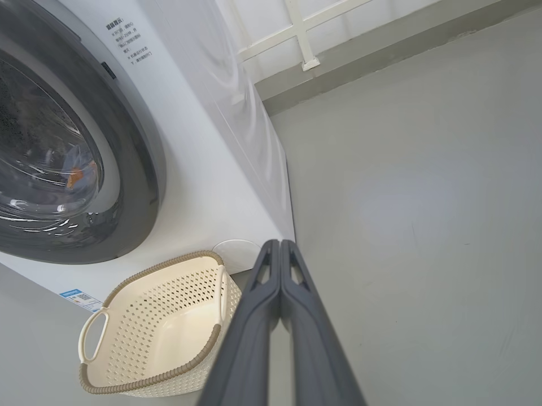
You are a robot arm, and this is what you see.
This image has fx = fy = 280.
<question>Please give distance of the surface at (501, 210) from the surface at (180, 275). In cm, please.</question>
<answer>It comes to 57.7 centimetres.</answer>
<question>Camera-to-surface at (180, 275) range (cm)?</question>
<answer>The surface at (180, 275) sits about 54.5 centimetres away.</answer>
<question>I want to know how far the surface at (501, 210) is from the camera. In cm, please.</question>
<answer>43.2 centimetres, roughly.</answer>
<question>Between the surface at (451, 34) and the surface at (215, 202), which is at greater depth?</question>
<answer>Looks like the surface at (451, 34).</answer>
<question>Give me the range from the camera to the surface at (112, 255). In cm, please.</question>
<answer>Somewhere near 46.8 centimetres.</answer>
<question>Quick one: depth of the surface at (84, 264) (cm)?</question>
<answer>50.6 centimetres from the camera.</answer>
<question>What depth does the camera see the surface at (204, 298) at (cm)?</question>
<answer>Roughly 57.6 centimetres.</answer>
